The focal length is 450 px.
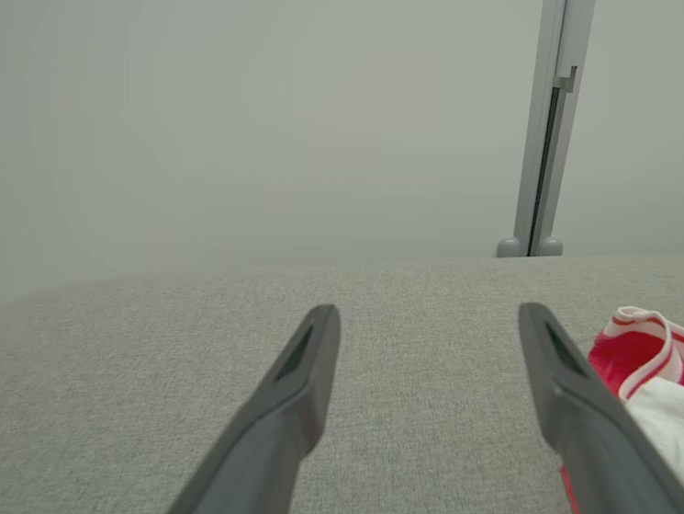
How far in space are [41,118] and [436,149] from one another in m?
0.553

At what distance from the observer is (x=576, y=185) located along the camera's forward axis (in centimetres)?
67.5

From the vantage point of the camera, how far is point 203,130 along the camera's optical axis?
70.1cm

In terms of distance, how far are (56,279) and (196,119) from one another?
37.6 cm

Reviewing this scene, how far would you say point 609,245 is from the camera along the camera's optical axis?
71.1 cm

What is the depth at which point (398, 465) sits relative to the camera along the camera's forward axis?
0.681 feet

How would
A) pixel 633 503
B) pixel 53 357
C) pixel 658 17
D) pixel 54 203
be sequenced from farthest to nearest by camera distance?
pixel 54 203
pixel 658 17
pixel 53 357
pixel 633 503

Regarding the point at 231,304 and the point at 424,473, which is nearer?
the point at 424,473

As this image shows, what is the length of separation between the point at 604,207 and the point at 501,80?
0.274 metres

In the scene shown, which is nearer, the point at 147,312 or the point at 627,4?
the point at 147,312

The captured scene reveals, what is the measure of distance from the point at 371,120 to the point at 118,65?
33.9 cm

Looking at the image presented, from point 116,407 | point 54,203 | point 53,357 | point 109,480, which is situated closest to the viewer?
point 109,480

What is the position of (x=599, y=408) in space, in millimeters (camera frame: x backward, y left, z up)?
(-66, -42, -25)

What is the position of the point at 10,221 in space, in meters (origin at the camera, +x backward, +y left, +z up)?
(-0.789, 0.496, 0.053)

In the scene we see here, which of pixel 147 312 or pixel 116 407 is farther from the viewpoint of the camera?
pixel 147 312

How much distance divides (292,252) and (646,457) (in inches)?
28.71

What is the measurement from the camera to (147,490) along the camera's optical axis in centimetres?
21.8

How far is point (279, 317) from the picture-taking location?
34.0 centimetres

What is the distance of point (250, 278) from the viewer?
41.0 cm

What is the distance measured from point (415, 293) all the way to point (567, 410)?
0.283 m

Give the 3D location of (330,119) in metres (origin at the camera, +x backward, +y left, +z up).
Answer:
(-0.675, 0.012, 0.199)

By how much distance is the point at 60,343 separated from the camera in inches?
13.69

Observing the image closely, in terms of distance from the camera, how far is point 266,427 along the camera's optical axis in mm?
74
